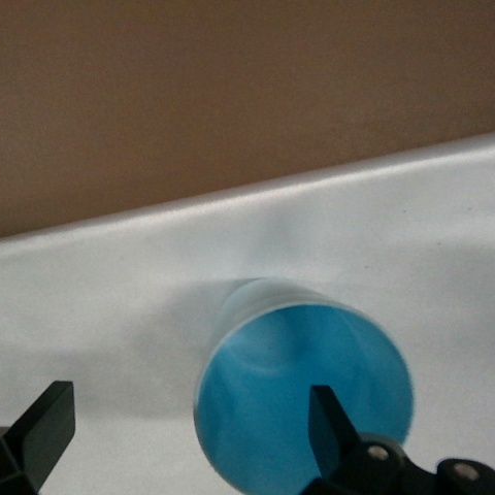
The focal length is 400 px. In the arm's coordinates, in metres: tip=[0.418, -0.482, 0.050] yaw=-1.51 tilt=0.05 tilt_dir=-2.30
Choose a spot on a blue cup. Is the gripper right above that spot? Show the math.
Blue cup: at (284, 340)
Going straight down, the gripper lands at: (194, 357)
Gap right in the image ≈ 0.047 m
Gap up in the image ≈ 0.008 m
Image right, in the arm's axes = (cos(yaw), sin(yaw)) = (cos(-1.51), sin(-1.51)) = (0.061, -0.998)
Image up, in the arm's axes = (-sin(yaw), cos(yaw)) = (0.998, 0.061)
Move = gap right × image right + gap up × image up = 0.047 × (0.061, -0.998) + 0.008 × (0.998, 0.061) = (0.011, -0.046) m
Target = tip + move = (0.418, -0.482) + (0.011, -0.046) = (0.429, -0.528) m
Length of the move = √(0.011² + (-0.046)²) = 0.047 m
Lined up (within 0.02 m)? 0.047 ≥ 0.02, so no
